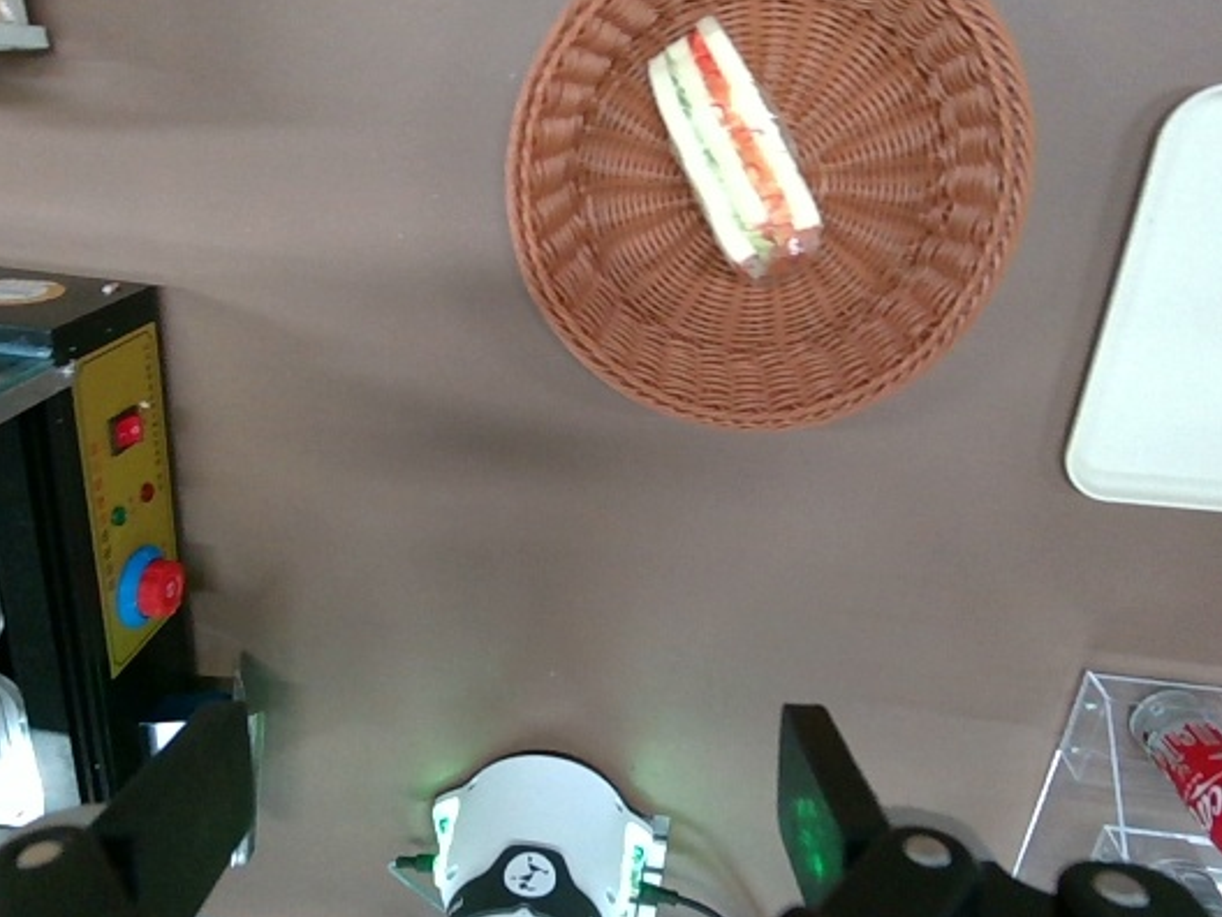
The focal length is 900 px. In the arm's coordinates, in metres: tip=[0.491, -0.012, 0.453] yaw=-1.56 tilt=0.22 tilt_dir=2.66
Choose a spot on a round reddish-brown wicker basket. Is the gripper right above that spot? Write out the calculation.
Round reddish-brown wicker basket: at (584, 255)
Going straight down, the gripper lands at: (636, 271)
Offset right in the picture ~ -0.034 m
Offset up in the picture ~ 0.010 m
Picture right, in the arm's axes = (cos(yaw), sin(yaw)) = (cos(-1.56), sin(-1.56)) = (0.011, -1.000)
Picture up, in the arm's axes = (-sin(yaw), cos(yaw)) = (1.000, 0.011)
Move = offset right * picture right + offset up * picture up = -0.034 * (0.011, -1.000) + 0.010 * (1.000, 0.011) = (0.010, 0.034) m
New position = tip + move = (0.491, -0.012) + (0.010, 0.034) = (0.501, 0.022) m
Length of the move = sqrt(0.010**2 + 0.034**2) = 0.035 m
Lined up (within 0.02 m)? 0.035 >= 0.02, so no
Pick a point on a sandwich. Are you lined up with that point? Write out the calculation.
Sandwich: at (734, 151)
Going straight down, the gripper lands at: (636, 271)
Offset right in the picture ~ 0.053 m
Offset up in the picture ~ 0.078 m
Picture right, in the arm's axes = (cos(yaw), sin(yaw)) = (cos(-1.56), sin(-1.56)) = (0.011, -1.000)
Picture up, in the arm's axes = (-sin(yaw), cos(yaw)) = (1.000, 0.011)
Move = offset right * picture right + offset up * picture up = 0.053 * (0.011, -1.000) + 0.078 * (1.000, 0.011) = (0.079, -0.052) m
New position = tip + move = (0.491, -0.012) + (0.079, -0.052) = (0.570, -0.064) m
Length of the move = sqrt(0.079**2 + (-0.052)**2) = 0.095 m
Lined up (within 0.02 m)? 0.095 >= 0.02, so no
